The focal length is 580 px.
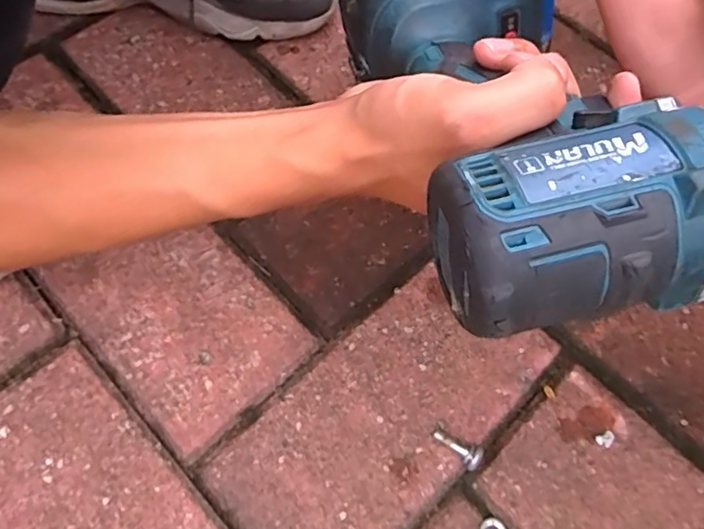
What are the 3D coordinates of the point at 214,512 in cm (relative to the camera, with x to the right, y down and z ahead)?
(-7.8, 14.1, 34.4)

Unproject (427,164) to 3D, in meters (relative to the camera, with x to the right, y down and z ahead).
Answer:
(0.029, -0.038, 0.216)

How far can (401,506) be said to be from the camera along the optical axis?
1.140ft

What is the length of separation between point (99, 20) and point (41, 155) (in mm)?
319

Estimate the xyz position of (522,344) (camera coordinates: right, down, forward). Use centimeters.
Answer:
(11.4, 5.3, 38.7)

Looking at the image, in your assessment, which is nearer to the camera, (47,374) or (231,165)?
(231,165)

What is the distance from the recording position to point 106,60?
47.6 cm

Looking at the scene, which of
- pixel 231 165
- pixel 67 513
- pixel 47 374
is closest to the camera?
pixel 231 165

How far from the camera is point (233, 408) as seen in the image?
1.213ft

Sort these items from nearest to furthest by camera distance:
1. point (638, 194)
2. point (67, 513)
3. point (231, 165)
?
point (638, 194)
point (231, 165)
point (67, 513)

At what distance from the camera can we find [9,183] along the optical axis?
0.745 feet

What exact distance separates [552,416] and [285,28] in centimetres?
35.6

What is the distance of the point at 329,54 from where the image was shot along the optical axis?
0.481 m

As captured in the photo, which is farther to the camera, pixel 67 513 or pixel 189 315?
pixel 189 315

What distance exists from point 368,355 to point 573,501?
0.492 feet

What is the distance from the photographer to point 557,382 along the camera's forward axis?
1.241 ft

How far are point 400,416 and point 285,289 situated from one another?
114 millimetres

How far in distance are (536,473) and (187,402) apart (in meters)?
0.218

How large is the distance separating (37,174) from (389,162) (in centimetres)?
13.8

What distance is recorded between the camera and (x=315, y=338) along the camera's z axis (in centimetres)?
38.9

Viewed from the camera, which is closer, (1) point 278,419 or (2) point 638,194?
(2) point 638,194

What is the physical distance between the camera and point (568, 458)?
0.359 m

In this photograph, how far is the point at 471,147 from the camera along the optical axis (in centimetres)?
20.1
